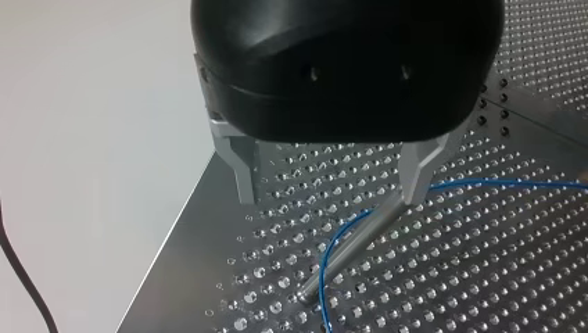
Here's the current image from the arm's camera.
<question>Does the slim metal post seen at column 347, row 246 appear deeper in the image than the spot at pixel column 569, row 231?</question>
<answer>Nope</answer>
